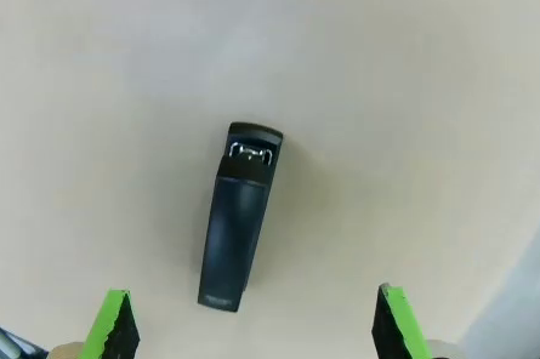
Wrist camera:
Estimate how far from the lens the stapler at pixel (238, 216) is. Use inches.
8.9 inches
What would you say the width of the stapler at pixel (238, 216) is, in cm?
2.9 centimetres
